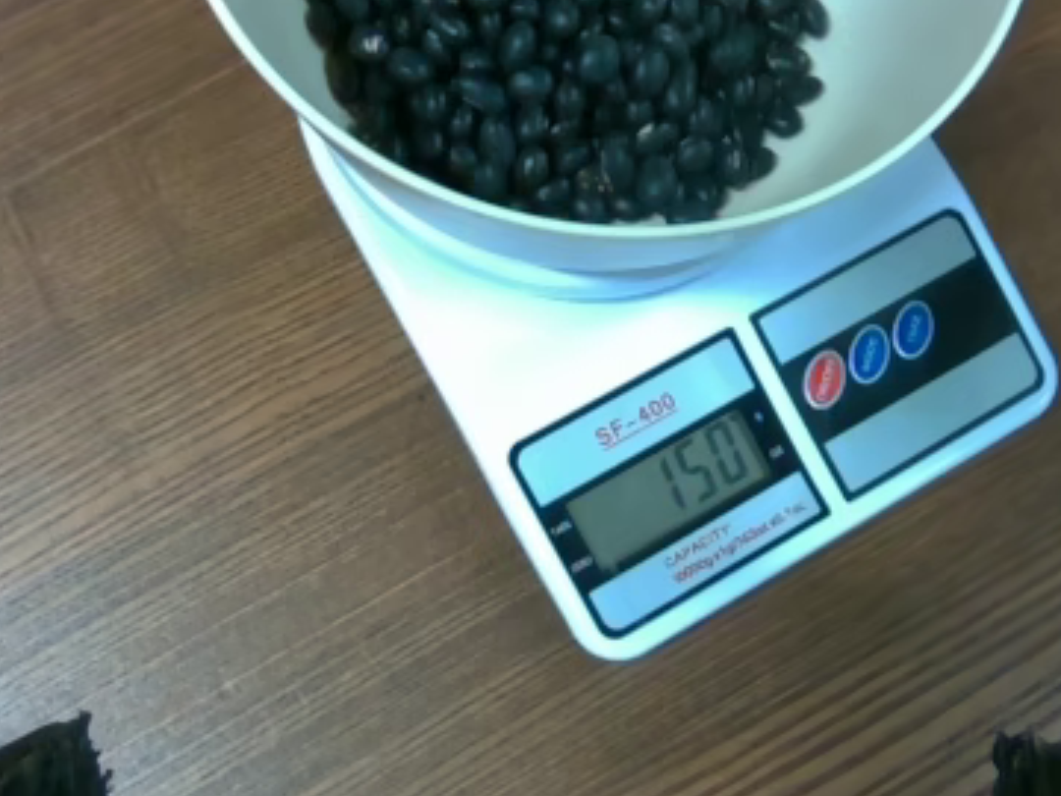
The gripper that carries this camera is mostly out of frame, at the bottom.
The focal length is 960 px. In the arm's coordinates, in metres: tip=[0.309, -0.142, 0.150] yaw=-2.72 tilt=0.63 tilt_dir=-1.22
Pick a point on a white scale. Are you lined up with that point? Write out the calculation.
White scale: at (702, 414)
Spot straight below the gripper: (534, 673)
Offset right in the image ~ 0.042 m
Offset up in the image ~ 0.067 m
Image right, in the arm's axes = (cos(yaw), sin(yaw)) = (cos(-2.72), sin(-2.72)) = (-0.912, -0.409)
Image up, in the arm's axes = (-sin(yaw), cos(yaw)) = (0.409, -0.912)
Move = offset right * image right + offset up * image up = 0.042 * (-0.912, -0.409) + 0.067 * (0.409, -0.912) = (-0.011, -0.078) m
Target = tip + move = (0.309, -0.142) + (-0.011, -0.078) = (0.298, -0.220) m
Distance to move = sqrt((-0.011)**2 + (-0.078)**2) = 0.079 m
Lined up (within 0.02 m)? 0.079 >= 0.02, so no
